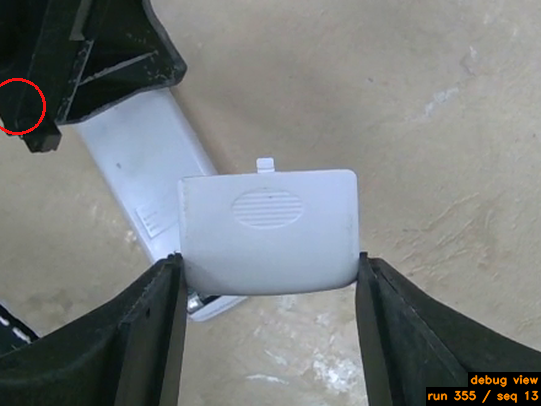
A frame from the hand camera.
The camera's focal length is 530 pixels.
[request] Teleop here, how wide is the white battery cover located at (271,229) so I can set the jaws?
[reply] about 0.047 metres
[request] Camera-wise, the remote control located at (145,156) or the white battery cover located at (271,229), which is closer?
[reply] the white battery cover
